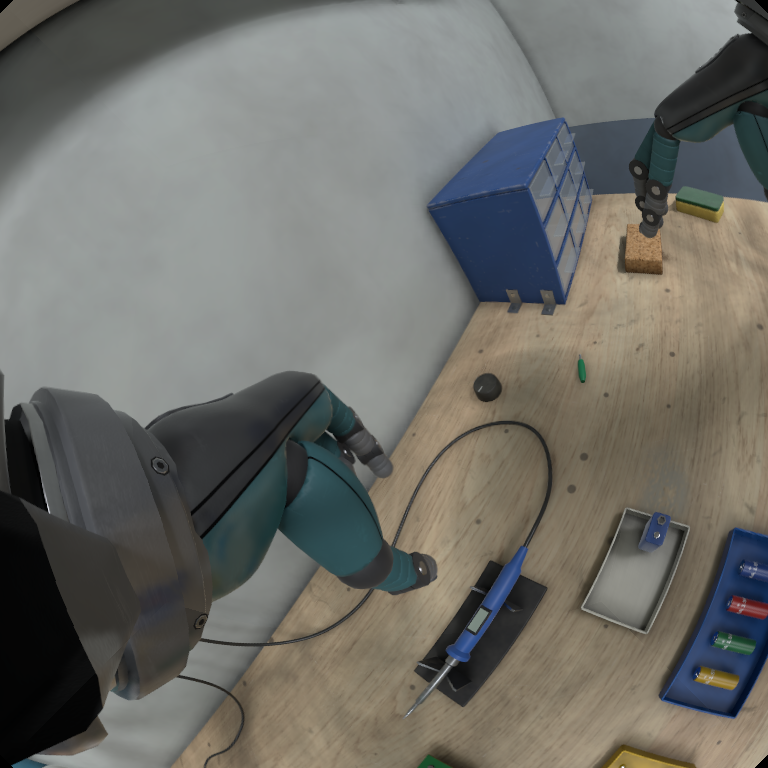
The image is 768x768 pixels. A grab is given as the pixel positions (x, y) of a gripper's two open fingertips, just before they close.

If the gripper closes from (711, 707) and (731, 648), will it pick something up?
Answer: No

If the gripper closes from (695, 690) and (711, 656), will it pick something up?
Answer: Yes

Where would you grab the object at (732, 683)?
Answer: [[703, 695], [723, 657]]

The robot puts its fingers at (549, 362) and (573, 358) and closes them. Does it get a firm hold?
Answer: No

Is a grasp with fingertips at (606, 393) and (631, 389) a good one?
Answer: No

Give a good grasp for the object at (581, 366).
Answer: [[569, 371], [594, 367]]

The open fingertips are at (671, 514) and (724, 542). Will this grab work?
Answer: No

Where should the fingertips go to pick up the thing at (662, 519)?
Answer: [[634, 527], [670, 541]]

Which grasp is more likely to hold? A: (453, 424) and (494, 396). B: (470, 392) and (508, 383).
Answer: B

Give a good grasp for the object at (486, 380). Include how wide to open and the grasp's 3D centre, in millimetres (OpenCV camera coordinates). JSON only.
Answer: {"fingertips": [[470, 400], [508, 378]], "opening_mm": 59, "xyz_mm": [141, 8, 415]}

